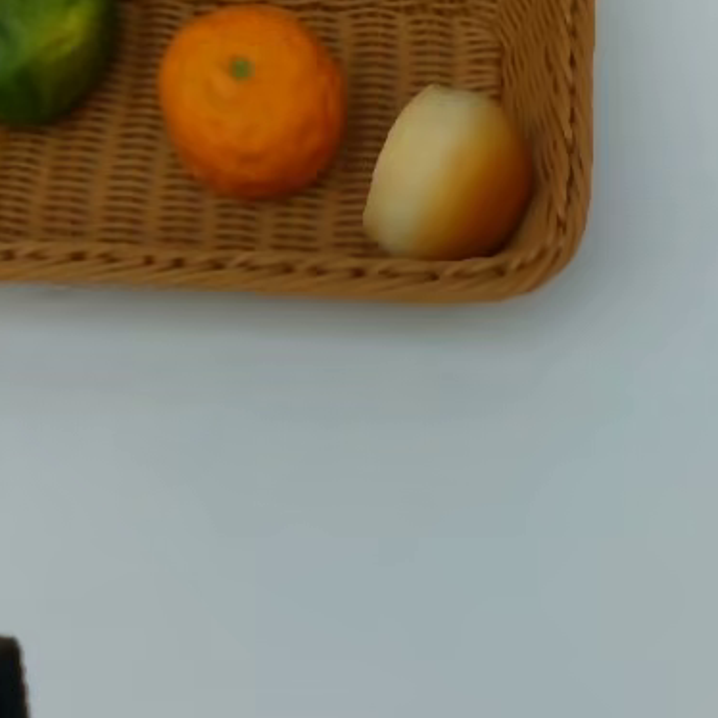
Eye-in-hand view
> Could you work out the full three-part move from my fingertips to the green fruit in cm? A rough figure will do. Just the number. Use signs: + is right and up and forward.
-14, 3, 37
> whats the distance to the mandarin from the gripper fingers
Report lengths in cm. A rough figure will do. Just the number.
35
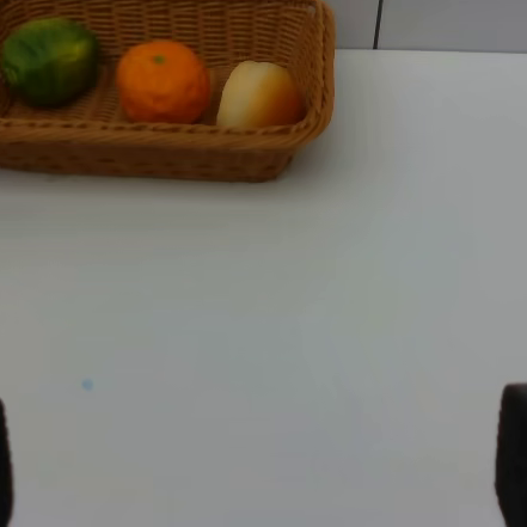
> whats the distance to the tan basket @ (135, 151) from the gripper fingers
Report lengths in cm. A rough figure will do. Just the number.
42
